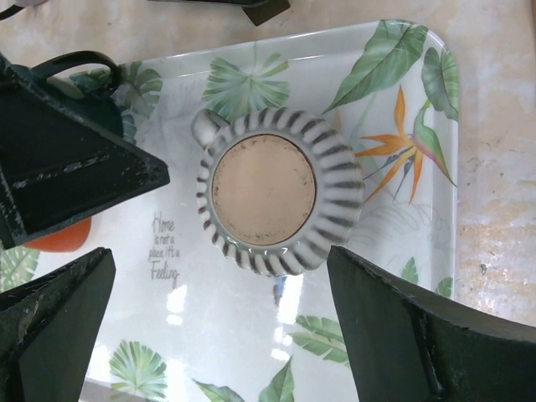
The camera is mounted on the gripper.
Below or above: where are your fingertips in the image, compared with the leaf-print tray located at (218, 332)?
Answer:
In the image, the fingertips are above the leaf-print tray located at (218, 332).
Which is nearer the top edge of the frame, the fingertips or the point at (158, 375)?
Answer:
The fingertips are nearer the top of the frame than the point at (158, 375).
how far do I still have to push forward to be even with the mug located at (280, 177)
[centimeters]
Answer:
Roughly 5.1cm.
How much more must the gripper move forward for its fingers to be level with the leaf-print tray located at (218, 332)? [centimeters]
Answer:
Looks like 2.8cm.
